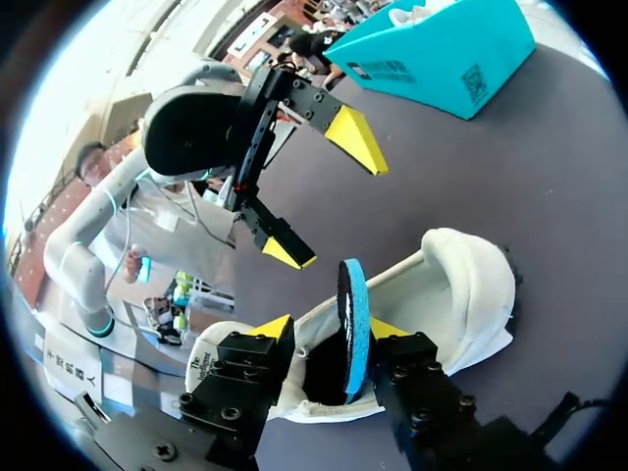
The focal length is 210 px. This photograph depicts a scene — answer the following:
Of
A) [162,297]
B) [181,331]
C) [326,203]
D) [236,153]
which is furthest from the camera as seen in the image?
[162,297]

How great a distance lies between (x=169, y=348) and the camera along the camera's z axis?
153.3 cm

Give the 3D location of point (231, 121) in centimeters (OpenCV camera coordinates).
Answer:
(-7.4, -9.2, 12.6)

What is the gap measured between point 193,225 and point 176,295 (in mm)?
1338

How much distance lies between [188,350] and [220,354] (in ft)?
7.884

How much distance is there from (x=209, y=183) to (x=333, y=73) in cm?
205.7

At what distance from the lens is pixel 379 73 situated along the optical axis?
0.866 ft

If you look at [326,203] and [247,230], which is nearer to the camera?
[326,203]

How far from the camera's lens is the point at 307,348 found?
0.444 ft

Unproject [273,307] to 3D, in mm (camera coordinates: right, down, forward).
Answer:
(-102, 124, 365)

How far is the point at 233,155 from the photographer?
15.0 cm

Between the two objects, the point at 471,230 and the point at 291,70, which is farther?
the point at 471,230

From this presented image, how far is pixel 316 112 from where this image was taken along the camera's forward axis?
9.9 cm

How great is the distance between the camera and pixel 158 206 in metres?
0.683

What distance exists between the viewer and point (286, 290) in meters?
0.351

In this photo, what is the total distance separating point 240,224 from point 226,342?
728 millimetres

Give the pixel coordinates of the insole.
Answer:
(352, 314)

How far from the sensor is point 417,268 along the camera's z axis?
0.111 metres
